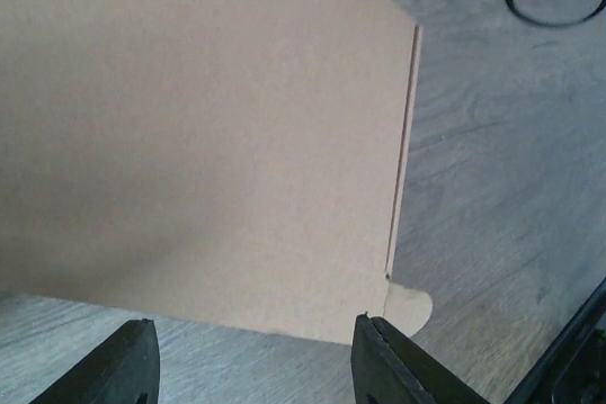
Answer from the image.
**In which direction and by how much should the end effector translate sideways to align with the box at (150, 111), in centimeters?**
3.9 centimeters left

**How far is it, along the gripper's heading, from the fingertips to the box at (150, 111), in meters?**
0.088 meters

